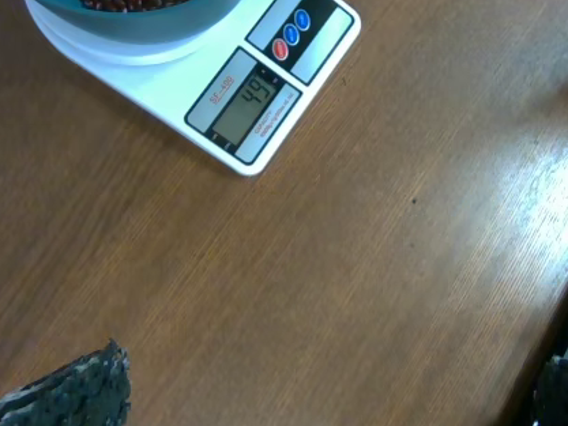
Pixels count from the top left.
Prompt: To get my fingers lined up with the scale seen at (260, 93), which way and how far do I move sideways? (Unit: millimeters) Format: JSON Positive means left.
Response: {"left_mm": 56}

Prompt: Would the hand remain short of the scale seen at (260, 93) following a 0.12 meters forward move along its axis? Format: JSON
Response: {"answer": true}

